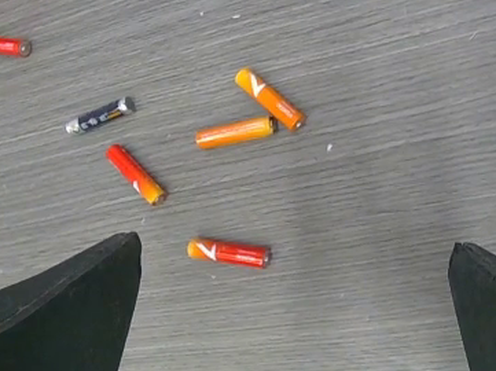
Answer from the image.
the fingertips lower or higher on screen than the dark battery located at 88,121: Lower.
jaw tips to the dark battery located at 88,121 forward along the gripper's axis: 14.2 cm.
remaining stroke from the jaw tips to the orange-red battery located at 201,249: 7.0 cm.
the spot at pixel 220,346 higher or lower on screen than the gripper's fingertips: Lower.
